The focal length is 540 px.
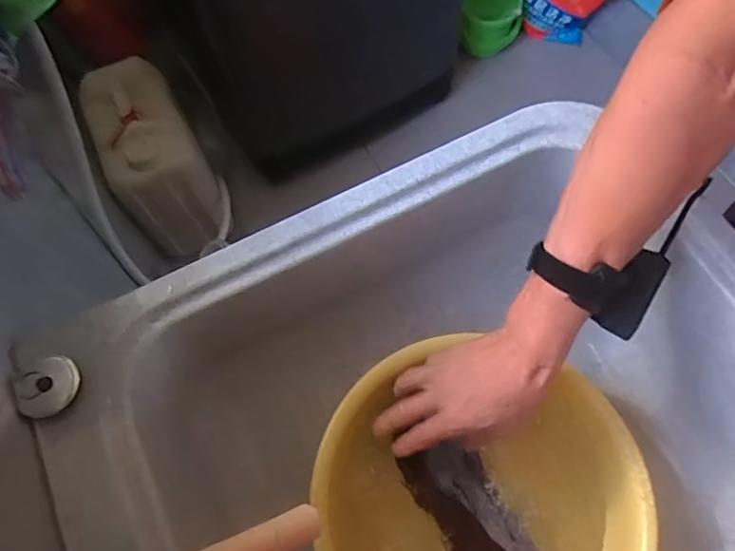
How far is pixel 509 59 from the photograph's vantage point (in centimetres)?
150.3

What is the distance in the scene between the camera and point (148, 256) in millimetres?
1221

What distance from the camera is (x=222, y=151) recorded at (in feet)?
5.350

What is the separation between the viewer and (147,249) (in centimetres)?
120.4

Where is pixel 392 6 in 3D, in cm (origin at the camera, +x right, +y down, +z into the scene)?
(6.8, -72.7, 145.7)

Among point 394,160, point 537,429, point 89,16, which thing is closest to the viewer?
point 537,429

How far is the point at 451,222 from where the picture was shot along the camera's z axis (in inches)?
22.43

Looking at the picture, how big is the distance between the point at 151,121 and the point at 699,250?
94.1 cm

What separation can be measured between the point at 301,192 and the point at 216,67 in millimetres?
398

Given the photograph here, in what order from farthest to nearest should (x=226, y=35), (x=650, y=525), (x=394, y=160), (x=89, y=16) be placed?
(x=394, y=160) → (x=226, y=35) → (x=89, y=16) → (x=650, y=525)

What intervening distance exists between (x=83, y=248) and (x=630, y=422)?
1601mm

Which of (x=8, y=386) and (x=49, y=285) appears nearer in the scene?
(x=8, y=386)

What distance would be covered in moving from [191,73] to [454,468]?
1259mm

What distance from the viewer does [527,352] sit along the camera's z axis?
0.423m

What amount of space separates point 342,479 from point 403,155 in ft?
3.804

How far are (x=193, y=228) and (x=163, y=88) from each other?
0.982 ft

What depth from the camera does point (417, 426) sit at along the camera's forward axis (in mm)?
488

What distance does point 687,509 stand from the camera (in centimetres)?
55.2

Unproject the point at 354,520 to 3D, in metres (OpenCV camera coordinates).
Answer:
(-0.012, 0.223, 0.492)

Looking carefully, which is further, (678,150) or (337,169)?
(337,169)

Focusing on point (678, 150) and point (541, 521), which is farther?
point (541, 521)

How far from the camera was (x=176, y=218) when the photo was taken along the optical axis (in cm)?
116.6

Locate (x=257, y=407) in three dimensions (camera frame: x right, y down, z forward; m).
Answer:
(-0.113, 0.136, 0.557)
